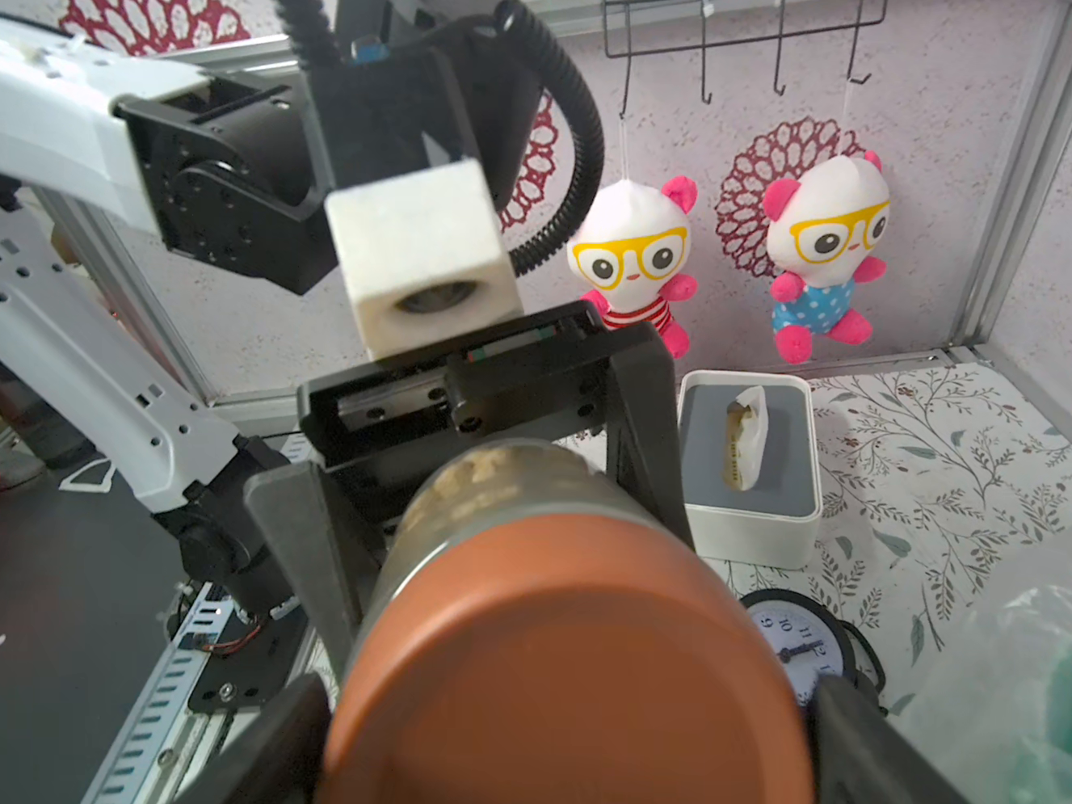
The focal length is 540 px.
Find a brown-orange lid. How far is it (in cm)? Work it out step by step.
Position in the image: (557, 708)
Endpoints: (338, 705), (795, 705)
Size in the image = 795 - 338 = 457 px
Actual size ≈ 6.8 cm
Distance = focal length × actual size / size in the image = 540 × 6.8 / 457 = 8.0 cm
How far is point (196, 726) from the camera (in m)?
0.419
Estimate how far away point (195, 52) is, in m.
0.517
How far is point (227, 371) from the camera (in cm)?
74.3
